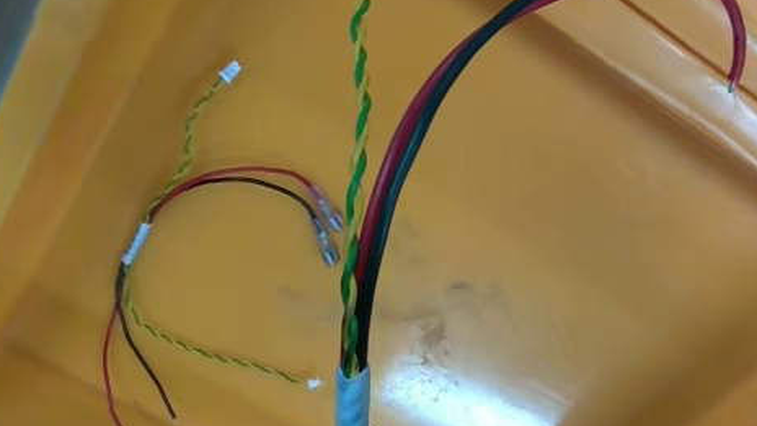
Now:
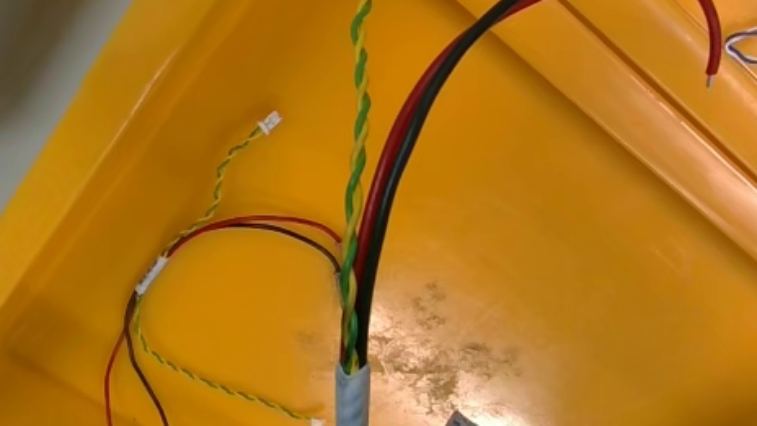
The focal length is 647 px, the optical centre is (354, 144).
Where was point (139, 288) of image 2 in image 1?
[126, 258]
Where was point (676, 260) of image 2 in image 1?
[642, 171]
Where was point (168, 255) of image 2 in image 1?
[150, 220]
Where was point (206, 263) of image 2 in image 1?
[187, 225]
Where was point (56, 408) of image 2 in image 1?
[56, 394]
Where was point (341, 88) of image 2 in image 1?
[295, 30]
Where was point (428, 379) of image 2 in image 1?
[417, 326]
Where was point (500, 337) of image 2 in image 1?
[482, 272]
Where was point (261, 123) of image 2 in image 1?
[222, 72]
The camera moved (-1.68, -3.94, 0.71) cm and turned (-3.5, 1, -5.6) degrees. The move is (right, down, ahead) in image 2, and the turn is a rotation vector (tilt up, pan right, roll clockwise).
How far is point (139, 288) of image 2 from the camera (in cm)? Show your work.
Same point in image 1: (126, 258)
Lens distortion: small
Corrected for the turn = (126, 258) rotated by (3.5, -1, 5.6) degrees = (107, 195)
Parallax in y = 195 - 288 = -93 px
Pixels from centre = 195 - 144 = 51 px
Depth = (focal length * move down - pixels from centre * move ahead) / parallax = (647 * (-3.94) - 51 * 0.71) / (-93) = (-2549.18 - 36.21) / (-93) = -2585.39 / (-93) = 27.8 cm
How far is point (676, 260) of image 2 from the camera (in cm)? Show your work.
Same point in image 1: (642, 171)
Lens distortion: small
Corrected for the turn = (642, 171) rotated by (3.5, -1, 5.6) degrees = (626, 159)
Parallax in y = 159 - 260 = -101 px
Pixels from centre = 159 - 144 = 15 px
Depth = (focal length * move down - pixels from centre * move ahead) / parallax = (647 * (-3.94) - 15 * 0.71) / (-101) = (-2549.18 - 10.65) / (-101) = -2559.83 / (-101) = 25.3 cm
